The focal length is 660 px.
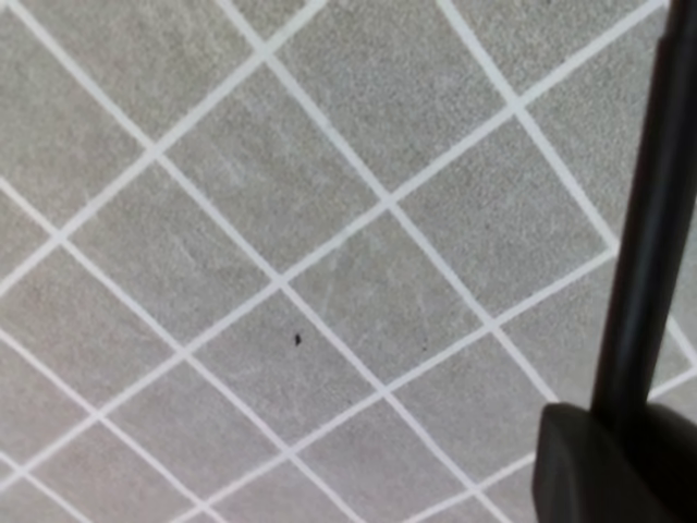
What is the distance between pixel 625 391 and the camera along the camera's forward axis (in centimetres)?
9.6

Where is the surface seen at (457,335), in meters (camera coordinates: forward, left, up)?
(0.197, -0.036, -0.016)

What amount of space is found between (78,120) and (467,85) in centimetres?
9.9

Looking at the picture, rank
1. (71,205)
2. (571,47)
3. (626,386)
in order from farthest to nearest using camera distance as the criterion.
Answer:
(71,205) → (571,47) → (626,386)

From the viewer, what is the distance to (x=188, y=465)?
0.22 meters

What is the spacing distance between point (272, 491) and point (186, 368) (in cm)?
5.6

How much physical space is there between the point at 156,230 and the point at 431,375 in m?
0.09

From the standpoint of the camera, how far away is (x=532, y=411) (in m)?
0.21

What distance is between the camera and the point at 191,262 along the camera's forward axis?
0.616 ft

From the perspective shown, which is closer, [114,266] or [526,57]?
[526,57]

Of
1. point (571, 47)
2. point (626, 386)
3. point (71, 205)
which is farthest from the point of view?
point (71, 205)

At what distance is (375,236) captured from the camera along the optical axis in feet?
0.60

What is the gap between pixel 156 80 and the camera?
0.17 m

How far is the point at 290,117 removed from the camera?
16.8 cm

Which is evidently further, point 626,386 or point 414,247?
point 414,247

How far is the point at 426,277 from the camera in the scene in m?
0.19

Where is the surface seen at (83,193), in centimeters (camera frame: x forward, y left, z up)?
(17.9, 6.8, 2.4)

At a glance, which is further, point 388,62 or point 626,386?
point 388,62

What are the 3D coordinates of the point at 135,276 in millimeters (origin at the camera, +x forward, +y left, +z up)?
(191, 58, 1)

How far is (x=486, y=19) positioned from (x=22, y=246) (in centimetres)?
13.8

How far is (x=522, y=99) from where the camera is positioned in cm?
16.5

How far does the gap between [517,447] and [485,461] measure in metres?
0.01
